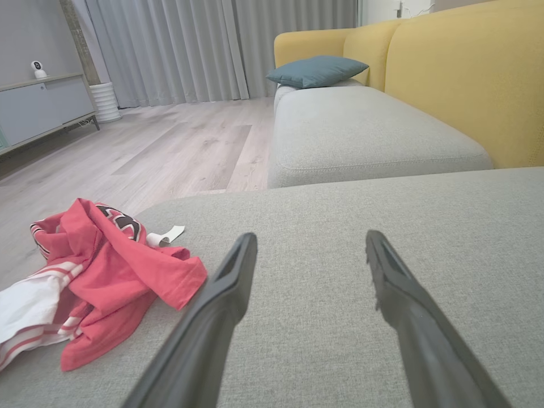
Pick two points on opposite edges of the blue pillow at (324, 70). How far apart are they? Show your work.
Physical size ≈ 66.7 cm
Opposite edges: (266, 76), (368, 67)
Apparent size = √((368 - 266)² + (76 - 67)²) = 102 px
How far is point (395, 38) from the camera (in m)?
1.383
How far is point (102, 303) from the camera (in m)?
0.232
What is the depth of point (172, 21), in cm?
308.4
